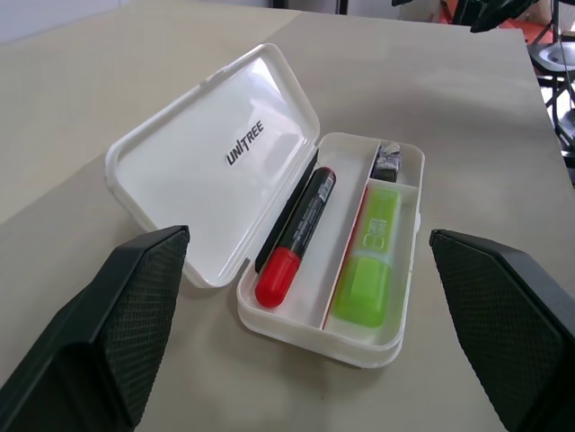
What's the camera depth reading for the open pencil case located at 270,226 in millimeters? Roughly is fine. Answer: 219
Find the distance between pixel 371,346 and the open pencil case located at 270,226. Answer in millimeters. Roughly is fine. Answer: 95
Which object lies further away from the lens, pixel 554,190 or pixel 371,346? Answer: pixel 554,190
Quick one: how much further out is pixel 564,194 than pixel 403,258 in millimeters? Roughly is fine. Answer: 54
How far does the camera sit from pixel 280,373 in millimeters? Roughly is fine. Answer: 161
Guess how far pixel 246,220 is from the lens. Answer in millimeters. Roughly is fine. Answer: 215
